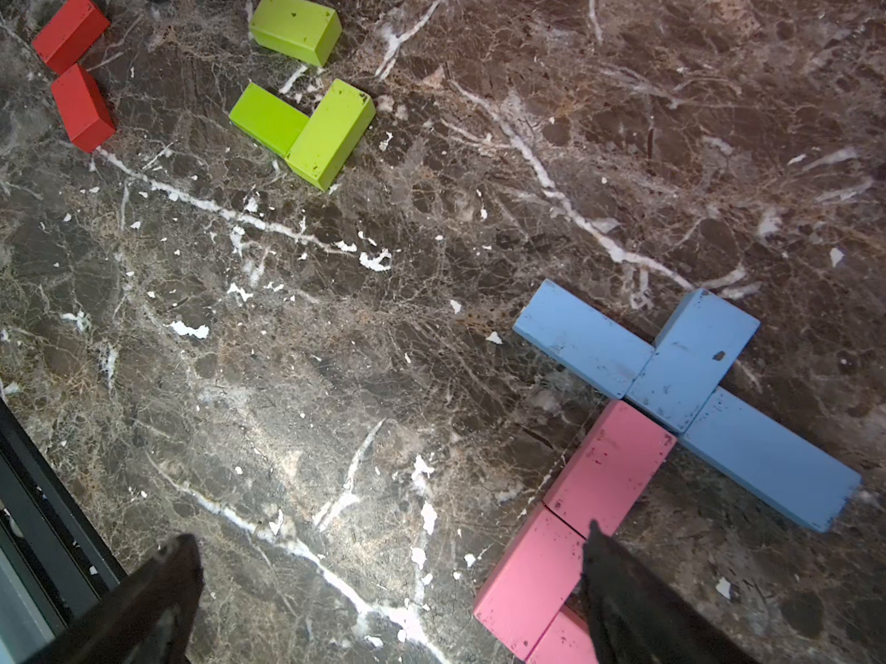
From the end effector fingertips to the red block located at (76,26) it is 441 mm.
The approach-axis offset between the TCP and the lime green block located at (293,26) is 257 mm.
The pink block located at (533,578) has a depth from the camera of 180 mm.
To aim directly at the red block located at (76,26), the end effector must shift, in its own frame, up.
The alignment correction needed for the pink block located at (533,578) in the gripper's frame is 69 mm to the right and 89 mm down.
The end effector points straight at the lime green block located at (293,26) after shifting 67 mm to the left and 149 mm up.
